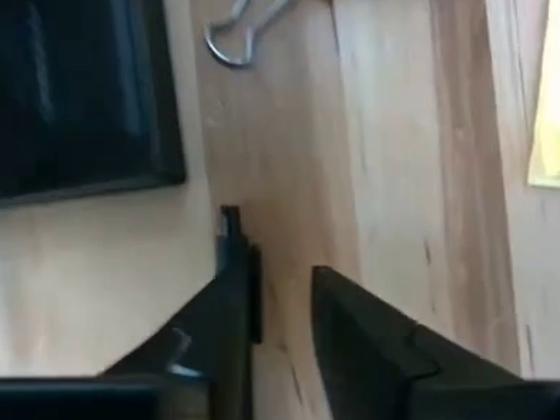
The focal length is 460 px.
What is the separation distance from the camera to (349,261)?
14.0 centimetres

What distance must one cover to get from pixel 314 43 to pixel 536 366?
0.12 m

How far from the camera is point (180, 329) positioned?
0.232 ft

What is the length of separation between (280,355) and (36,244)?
0.08 m

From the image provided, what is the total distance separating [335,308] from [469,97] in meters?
0.09

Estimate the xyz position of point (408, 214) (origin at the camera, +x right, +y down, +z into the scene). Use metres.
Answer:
(0.038, 0.001, 0.140)

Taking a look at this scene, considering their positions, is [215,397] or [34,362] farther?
[34,362]

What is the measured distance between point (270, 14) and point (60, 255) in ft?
0.32

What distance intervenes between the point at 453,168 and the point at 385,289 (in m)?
0.04

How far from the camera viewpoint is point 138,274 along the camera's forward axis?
0.14m

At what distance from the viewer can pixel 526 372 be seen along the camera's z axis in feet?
0.46

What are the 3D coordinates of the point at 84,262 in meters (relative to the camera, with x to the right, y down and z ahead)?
(-0.061, 0.017, 0.140)

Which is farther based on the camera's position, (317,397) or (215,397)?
(317,397)

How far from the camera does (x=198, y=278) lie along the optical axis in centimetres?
14.0

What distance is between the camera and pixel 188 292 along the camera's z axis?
140mm

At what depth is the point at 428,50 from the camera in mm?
140

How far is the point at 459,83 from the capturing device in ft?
0.46

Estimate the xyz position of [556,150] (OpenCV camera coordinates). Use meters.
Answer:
(0.073, -0.016, 0.127)

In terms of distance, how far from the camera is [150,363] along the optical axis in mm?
60
